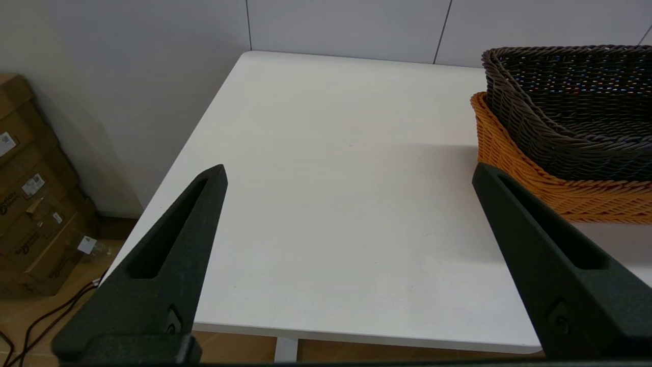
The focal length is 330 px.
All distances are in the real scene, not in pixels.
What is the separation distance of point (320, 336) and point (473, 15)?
65.3 centimetres

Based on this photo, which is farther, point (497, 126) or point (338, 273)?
point (497, 126)

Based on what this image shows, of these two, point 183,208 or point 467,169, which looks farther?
point 467,169

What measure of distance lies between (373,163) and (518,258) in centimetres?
35.9

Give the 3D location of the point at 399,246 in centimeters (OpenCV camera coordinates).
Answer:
(7.3, 6.3, 34.8)

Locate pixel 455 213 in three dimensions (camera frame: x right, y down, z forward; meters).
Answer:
(0.148, 0.030, 0.389)

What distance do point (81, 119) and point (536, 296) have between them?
3.516ft

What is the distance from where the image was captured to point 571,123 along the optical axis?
0.468 metres

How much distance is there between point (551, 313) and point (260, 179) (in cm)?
36.2

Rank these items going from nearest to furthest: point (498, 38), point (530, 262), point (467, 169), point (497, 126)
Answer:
1. point (530, 262)
2. point (497, 126)
3. point (467, 169)
4. point (498, 38)

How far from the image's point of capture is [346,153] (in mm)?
459

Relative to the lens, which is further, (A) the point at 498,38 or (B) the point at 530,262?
(A) the point at 498,38

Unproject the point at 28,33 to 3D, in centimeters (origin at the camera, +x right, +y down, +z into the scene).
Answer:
(-65.1, -33.2, 70.3)

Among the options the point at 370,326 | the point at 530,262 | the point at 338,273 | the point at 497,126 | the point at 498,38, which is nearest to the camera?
the point at 530,262

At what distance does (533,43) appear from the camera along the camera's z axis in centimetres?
66.8

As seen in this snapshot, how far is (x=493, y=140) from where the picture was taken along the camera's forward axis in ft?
1.196

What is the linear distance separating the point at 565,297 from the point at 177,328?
0.088 meters

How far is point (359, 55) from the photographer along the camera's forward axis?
701 millimetres

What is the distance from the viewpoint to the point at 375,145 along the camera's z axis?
47.8cm

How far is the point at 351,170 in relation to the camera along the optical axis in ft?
1.423

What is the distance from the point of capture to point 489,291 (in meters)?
0.316

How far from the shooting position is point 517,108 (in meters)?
0.328

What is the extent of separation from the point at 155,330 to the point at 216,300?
0.813 ft
